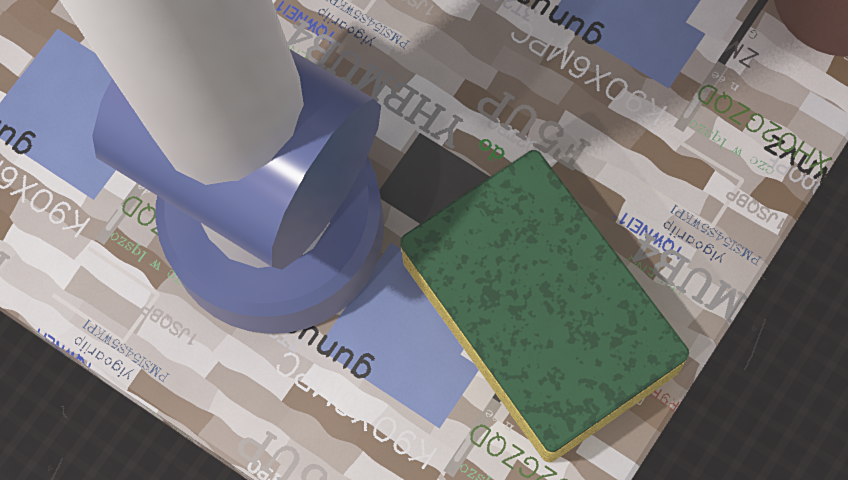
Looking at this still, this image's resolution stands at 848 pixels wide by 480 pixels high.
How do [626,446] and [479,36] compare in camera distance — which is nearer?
[626,446]

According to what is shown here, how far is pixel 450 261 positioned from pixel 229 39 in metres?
0.213

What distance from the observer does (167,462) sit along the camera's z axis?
1282 mm

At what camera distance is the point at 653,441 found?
0.636m

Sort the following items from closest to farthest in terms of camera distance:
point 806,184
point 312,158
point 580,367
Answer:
1. point 312,158
2. point 580,367
3. point 806,184

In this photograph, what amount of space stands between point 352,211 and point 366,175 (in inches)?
0.59

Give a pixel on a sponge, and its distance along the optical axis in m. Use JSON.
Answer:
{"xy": [542, 305], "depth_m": 0.618}

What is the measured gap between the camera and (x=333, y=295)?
0.623 m

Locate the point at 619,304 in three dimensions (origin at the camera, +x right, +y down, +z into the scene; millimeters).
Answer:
(71, 23, 618)

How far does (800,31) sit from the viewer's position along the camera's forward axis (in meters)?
0.668

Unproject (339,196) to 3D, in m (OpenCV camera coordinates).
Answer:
(-0.028, -0.014, 0.570)

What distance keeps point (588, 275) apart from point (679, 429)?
0.683 meters

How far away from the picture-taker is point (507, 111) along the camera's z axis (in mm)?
672

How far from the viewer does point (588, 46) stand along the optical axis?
0.679 metres

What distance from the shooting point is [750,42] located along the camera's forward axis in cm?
67.8

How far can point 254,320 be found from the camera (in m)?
0.627

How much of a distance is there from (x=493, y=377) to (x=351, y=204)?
0.268 feet

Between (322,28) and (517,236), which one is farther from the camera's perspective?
(322,28)
